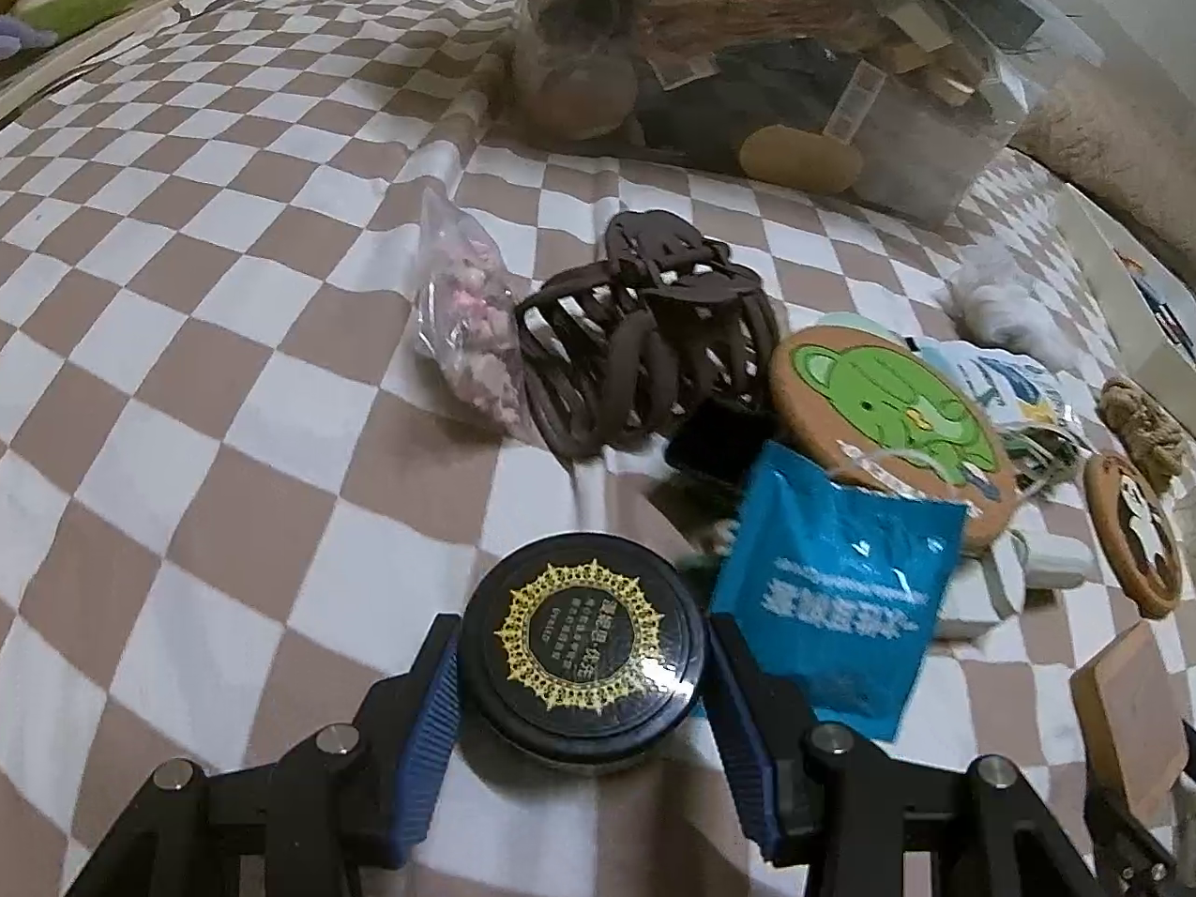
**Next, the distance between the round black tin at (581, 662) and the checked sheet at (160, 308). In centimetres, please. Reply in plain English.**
A string stretched from the round black tin at (581, 662) to the checked sheet at (160, 308) would measure 18.4 centimetres.

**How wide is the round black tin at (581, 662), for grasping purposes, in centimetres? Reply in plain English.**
To fit around the round black tin at (581, 662), the fingers should spread 4.5 centimetres.

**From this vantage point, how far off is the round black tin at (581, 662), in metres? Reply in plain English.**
The round black tin at (581, 662) is at a depth of 0.100 metres.

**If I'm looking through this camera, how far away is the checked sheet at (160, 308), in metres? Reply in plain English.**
From the lens, the checked sheet at (160, 308) is about 0.157 metres away.

